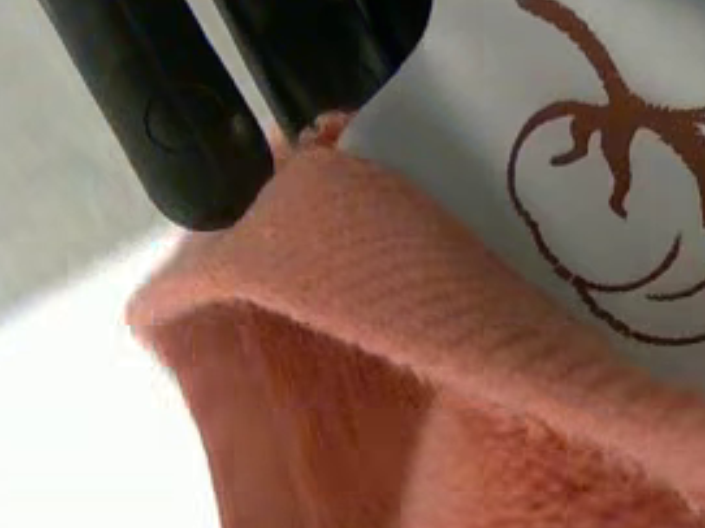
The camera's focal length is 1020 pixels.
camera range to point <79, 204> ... 617 mm
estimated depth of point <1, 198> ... 600 mm
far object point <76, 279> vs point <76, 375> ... Point <76, 279>
